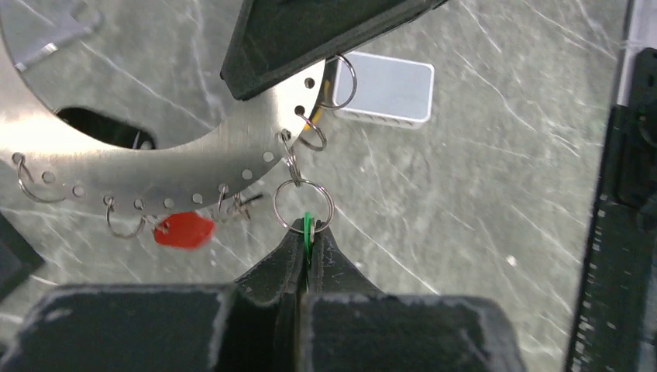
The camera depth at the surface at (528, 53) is 399 mm.
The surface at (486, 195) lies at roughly 360 mm from the camera.
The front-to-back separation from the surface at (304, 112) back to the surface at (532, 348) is 193 mm.
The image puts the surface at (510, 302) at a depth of 338 mm.
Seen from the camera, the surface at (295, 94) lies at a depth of 133 mm.
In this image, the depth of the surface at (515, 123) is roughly 379 mm.
